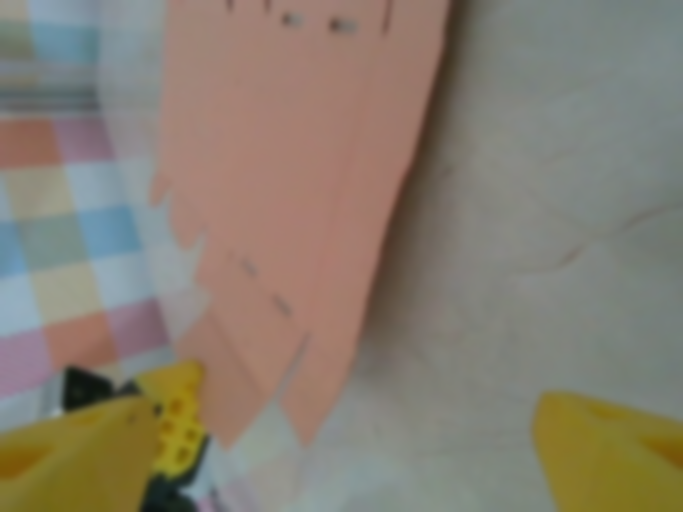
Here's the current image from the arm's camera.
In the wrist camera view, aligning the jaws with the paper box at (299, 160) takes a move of 2.2cm left and 2.1cm up.
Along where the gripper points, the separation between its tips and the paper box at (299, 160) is 15.3cm.
